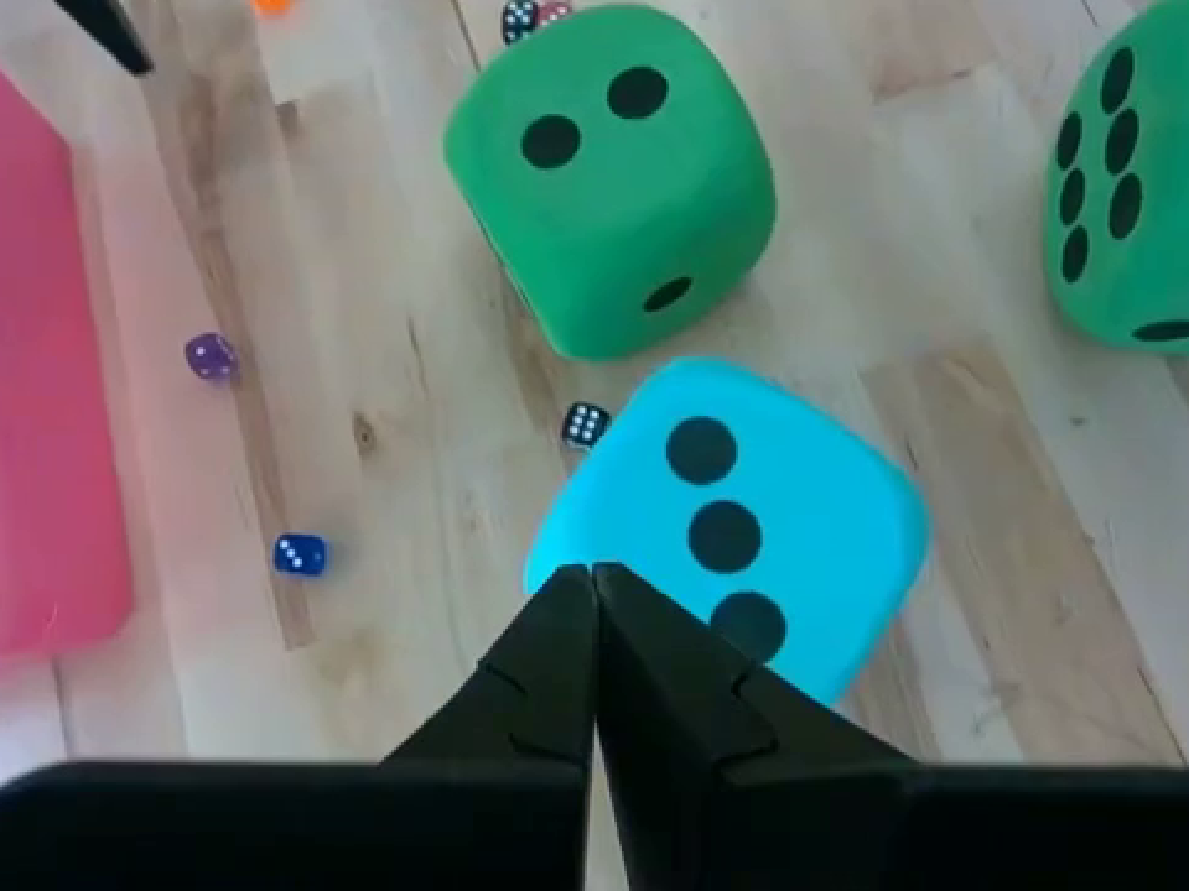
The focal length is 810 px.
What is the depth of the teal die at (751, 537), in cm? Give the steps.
Real size ≈ 7.9 cm
Opposite edges: (587, 456), (895, 609)
Size in pixels = sqrt((895 - 587)^2 + (609 - 456)^2) = 344 px
Depth = focal length * real size / size in pixels = 810 * 7.9 / 344 = 18.6 cm
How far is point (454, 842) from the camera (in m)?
0.036
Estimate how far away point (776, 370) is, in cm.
27.3
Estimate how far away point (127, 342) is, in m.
0.327
